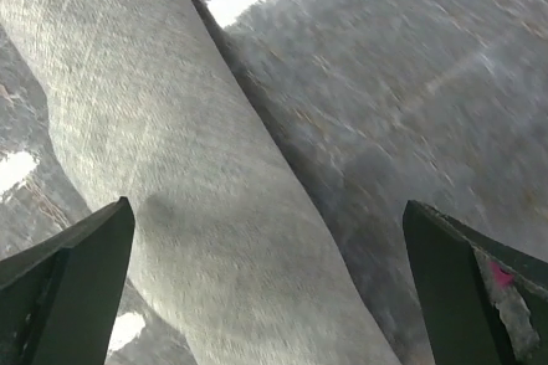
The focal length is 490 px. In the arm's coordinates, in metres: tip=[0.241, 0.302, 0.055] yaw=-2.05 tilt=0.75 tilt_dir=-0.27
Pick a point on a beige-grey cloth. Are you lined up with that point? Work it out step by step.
Beige-grey cloth: pixel (239, 263)
Going straight down, the gripper lands at: (272, 207)
Offset right in the picture ≈ -0.009 m
Offset up in the picture ≈ -0.017 m
Picture right, in the arm's axes = (cos(yaw), sin(yaw)) = (cos(-2.05), sin(-2.05)) = (-0.461, -0.887)
Picture up, in the arm's axes = (-sin(yaw), cos(yaw)) = (0.887, -0.461)
Move = offset right × picture right + offset up × picture up = -0.009 × (-0.461, -0.887) + (-0.017) × (0.887, -0.461) = (-0.011, 0.016) m
Goal = tip + move = (0.241, 0.302) + (-0.011, 0.016) = (0.230, 0.318) m
Length of the move = √((-0.011)² + 0.016²) = 0.019 m
Lined up (within 0.02 m)? 0.019 < 0.02, so yes
